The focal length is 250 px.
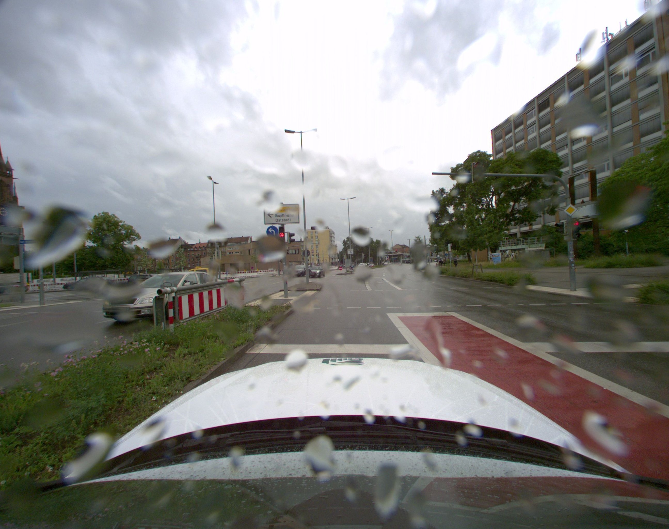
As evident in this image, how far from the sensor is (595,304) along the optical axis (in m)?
8.15

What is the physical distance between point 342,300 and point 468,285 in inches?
382

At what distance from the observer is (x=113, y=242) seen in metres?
73.7

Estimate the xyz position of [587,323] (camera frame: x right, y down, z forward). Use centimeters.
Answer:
(580, 140, 585)

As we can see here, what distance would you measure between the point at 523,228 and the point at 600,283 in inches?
2476

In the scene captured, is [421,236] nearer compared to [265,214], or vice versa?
[265,214]

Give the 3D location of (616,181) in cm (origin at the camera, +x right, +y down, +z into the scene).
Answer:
(1394, -403, 1257)

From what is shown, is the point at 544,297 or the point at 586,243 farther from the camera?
the point at 586,243

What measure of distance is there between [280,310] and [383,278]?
1937 cm

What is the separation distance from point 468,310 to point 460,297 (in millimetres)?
2831

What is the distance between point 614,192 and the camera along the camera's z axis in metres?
12.1

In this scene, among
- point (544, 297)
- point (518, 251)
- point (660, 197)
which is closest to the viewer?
point (544, 297)

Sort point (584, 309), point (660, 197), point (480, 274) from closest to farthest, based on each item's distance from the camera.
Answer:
point (584, 309) < point (660, 197) < point (480, 274)

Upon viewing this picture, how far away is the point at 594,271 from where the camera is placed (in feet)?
60.3

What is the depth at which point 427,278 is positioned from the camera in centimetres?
2415

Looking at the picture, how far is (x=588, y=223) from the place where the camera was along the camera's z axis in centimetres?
5014

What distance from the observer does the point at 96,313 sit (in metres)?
9.32

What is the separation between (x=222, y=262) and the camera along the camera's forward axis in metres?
53.2

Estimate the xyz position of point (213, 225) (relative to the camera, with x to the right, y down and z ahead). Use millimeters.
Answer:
(-15307, -4471, 30568)

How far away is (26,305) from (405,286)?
22.3m

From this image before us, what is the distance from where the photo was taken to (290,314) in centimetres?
783

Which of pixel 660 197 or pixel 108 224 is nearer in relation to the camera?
pixel 660 197

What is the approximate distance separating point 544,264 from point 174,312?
3470cm
